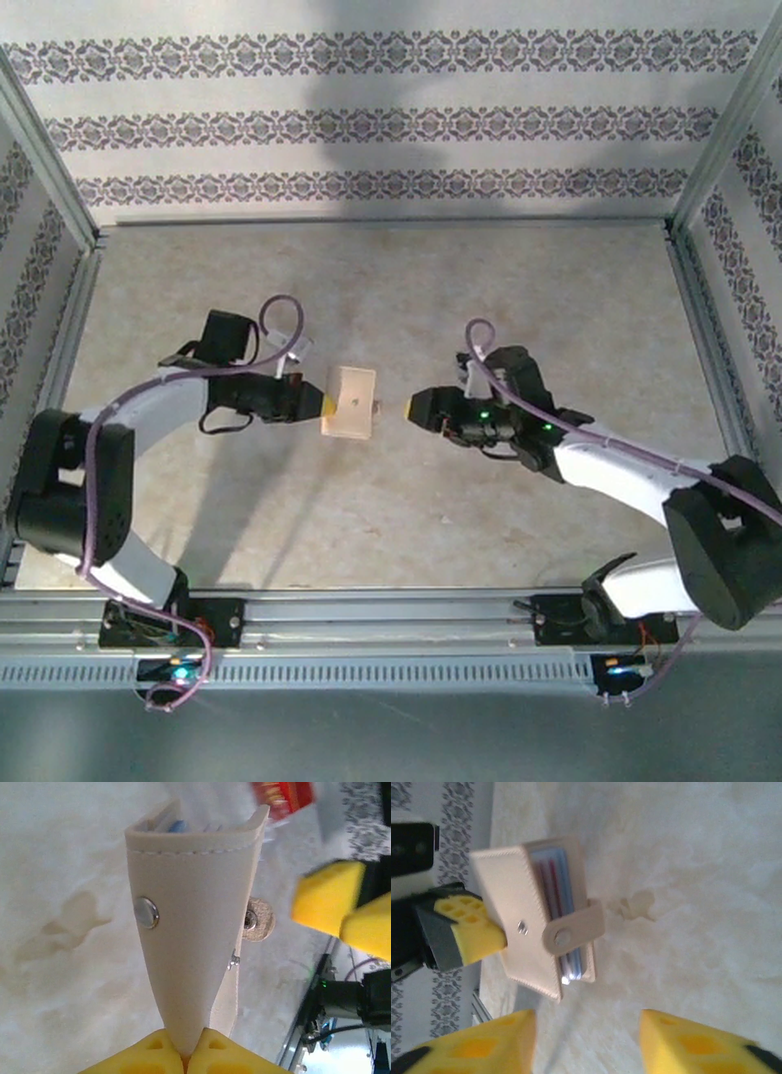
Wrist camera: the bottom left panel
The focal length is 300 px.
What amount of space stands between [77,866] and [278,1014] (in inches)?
12.38

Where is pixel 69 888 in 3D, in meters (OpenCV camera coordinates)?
(-0.073, -0.023, 0.168)

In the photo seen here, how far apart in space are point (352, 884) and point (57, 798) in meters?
0.200

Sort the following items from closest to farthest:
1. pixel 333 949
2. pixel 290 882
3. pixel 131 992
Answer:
1. pixel 131 992
2. pixel 290 882
3. pixel 333 949

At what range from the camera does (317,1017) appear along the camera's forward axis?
0.484 m

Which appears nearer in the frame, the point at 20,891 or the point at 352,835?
the point at 20,891

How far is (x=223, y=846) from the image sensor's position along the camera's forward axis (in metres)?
0.061

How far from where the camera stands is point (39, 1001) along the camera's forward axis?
0.148 m

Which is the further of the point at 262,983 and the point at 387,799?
the point at 262,983

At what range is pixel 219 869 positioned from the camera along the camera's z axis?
6.3 cm

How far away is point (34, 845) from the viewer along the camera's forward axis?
154 mm

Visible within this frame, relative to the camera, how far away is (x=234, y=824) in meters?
0.311

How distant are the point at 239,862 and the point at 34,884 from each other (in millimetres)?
129

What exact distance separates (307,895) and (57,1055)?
0.596 ft

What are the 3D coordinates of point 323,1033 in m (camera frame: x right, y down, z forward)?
(0.213, 0.175, 0.490)

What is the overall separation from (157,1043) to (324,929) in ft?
0.557

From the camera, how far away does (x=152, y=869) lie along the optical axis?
2.43 inches

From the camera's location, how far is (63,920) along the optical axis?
164mm

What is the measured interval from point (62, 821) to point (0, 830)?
36 mm

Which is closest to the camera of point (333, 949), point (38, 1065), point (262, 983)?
point (38, 1065)

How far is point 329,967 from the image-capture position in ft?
1.888

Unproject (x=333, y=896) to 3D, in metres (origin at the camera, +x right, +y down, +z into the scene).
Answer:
(0.095, -0.022, 0.209)
